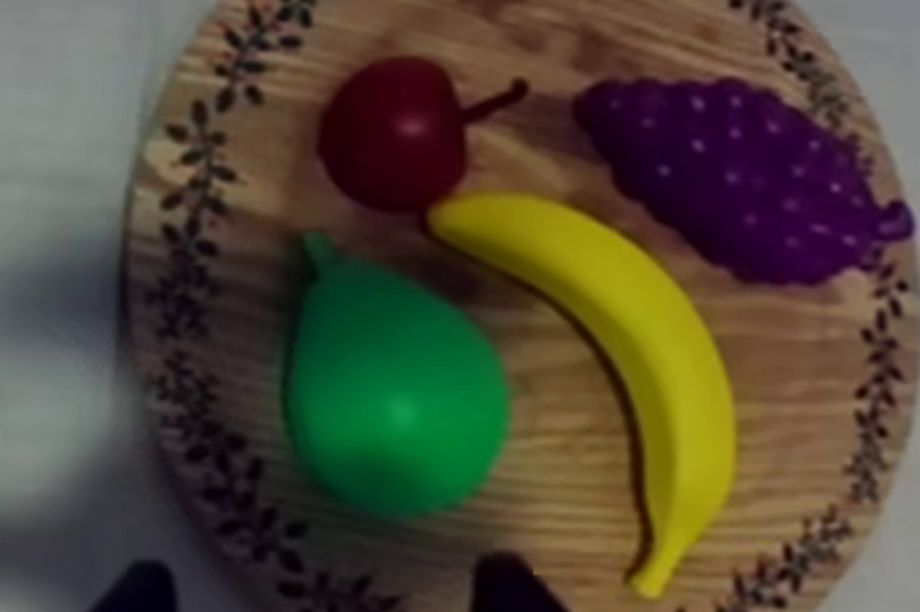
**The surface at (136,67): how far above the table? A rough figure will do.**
approx. 0 centimetres

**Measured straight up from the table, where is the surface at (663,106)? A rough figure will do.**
approx. 3 centimetres

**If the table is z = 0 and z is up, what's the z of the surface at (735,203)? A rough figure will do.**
approx. 4 centimetres

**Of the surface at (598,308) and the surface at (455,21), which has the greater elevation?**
the surface at (598,308)

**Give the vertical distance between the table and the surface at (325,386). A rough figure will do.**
approx. 4 centimetres

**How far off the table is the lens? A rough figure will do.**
approx. 30 centimetres

